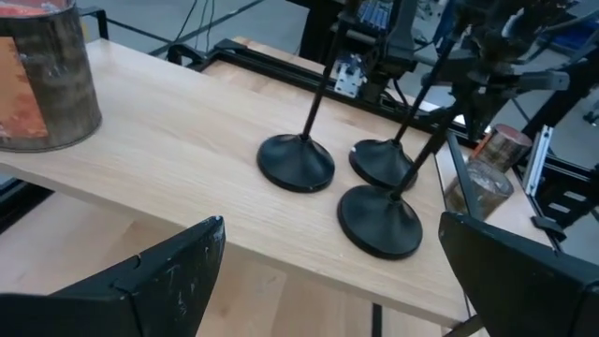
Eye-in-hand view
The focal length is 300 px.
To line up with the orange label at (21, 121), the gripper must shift left.
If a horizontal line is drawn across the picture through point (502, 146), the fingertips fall below it.
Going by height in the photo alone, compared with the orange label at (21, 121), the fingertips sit lower.
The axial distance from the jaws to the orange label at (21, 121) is 9 cm.
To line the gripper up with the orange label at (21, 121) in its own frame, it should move 18 cm left and 2 cm up.
